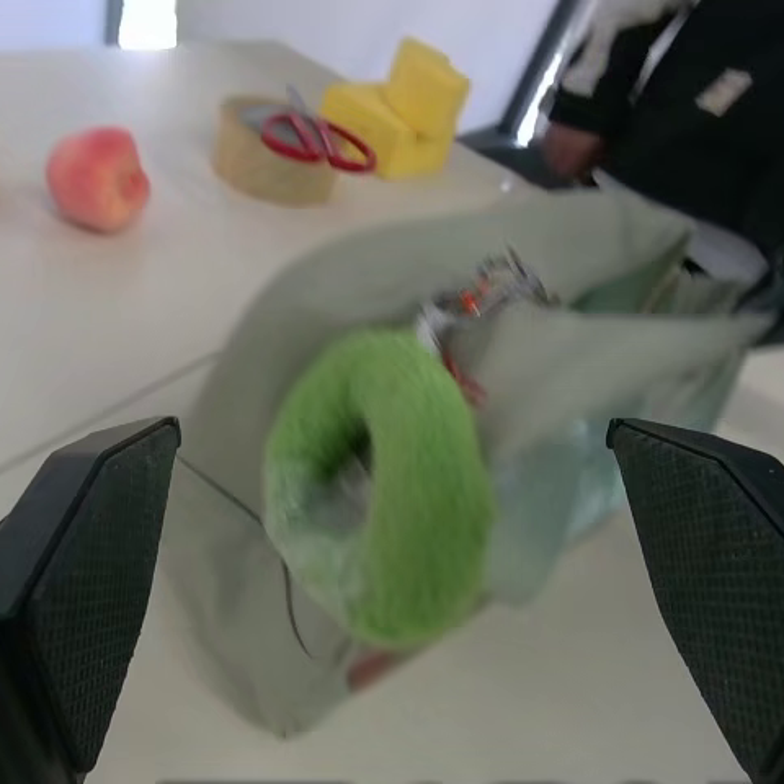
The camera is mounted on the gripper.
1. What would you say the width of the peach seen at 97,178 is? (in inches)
2.1
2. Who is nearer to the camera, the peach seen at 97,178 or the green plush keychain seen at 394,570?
green plush keychain
